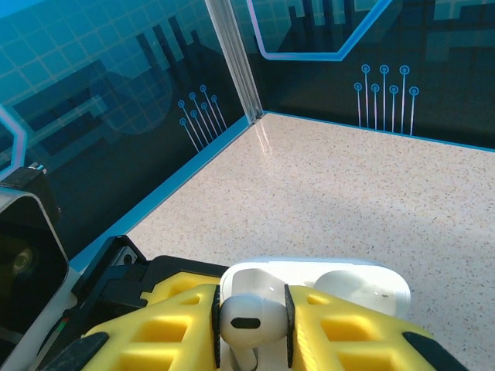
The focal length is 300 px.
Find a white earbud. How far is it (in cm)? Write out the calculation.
Location: (253, 321)
Opposite edges: (220, 332), (286, 332)
Size in pixels = 286 - 220 = 66 px
Physical size ~ 1.8 cm
Depth = focal length * physical size / size in pixels = 300 * 1.8 / 66 = 8.2 cm
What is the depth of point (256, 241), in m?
0.519
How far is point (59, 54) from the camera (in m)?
0.535
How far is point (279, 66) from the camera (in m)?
0.737
